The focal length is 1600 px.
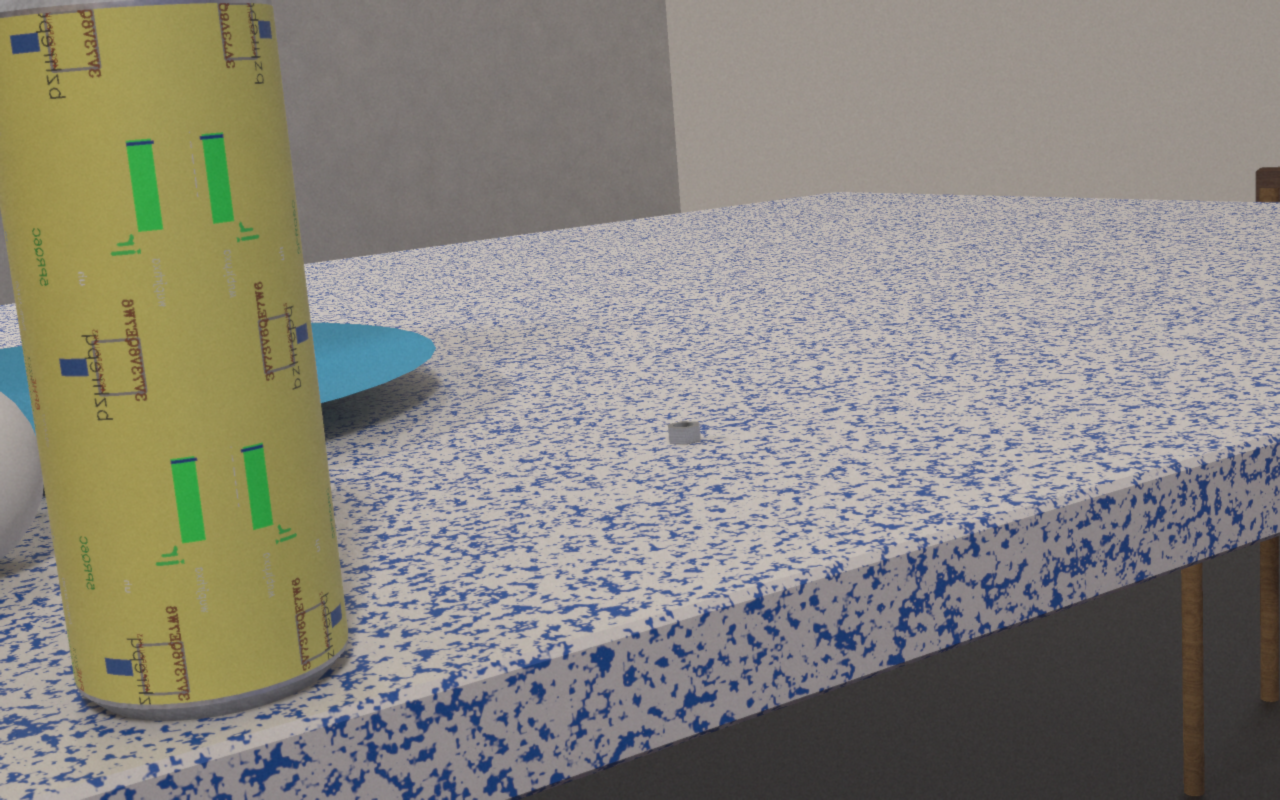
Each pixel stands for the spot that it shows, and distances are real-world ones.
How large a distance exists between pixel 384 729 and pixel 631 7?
537.7 centimetres

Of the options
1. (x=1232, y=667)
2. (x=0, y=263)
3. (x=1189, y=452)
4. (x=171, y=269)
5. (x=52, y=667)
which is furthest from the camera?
(x=0, y=263)

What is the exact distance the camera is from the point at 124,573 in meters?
0.289

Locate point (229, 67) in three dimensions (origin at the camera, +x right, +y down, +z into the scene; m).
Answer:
(-0.072, -0.059, 0.282)

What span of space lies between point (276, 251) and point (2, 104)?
5.3cm

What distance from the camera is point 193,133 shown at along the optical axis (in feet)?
0.912

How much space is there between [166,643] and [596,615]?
0.090m

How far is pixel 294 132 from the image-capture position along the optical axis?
4.324 metres

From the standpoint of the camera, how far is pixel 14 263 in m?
0.288

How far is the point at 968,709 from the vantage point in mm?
2628

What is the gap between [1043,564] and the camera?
1.301 ft

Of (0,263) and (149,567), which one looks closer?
(149,567)

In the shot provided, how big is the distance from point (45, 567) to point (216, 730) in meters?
0.140

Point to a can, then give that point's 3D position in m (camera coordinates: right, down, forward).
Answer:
(169, 351), at (-0.083, -0.009, 0.281)

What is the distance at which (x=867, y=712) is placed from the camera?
2.649 meters

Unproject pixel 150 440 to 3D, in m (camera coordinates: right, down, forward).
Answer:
(-0.087, 0.007, 0.284)

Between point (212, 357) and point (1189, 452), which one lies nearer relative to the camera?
point (212, 357)

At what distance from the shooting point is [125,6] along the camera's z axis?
10.63 inches
